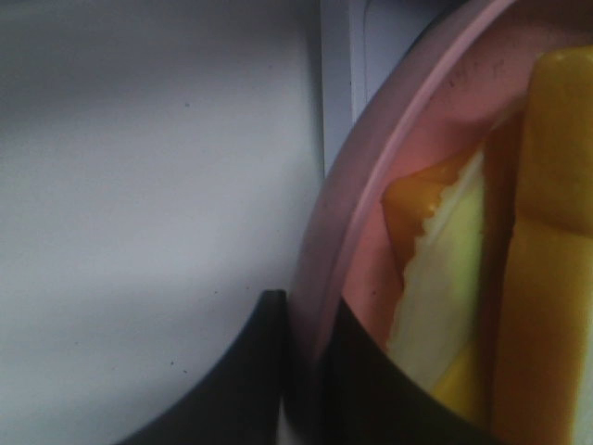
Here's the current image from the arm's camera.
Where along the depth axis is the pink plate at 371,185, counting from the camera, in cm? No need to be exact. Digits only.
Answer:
8
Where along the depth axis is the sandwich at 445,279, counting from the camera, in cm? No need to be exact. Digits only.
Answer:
12
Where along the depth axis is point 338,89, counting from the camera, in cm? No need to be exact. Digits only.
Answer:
23
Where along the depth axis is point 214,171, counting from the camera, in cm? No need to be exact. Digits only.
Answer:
23
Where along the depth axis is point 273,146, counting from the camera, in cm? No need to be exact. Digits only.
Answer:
25
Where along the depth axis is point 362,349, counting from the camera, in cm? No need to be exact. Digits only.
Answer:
9
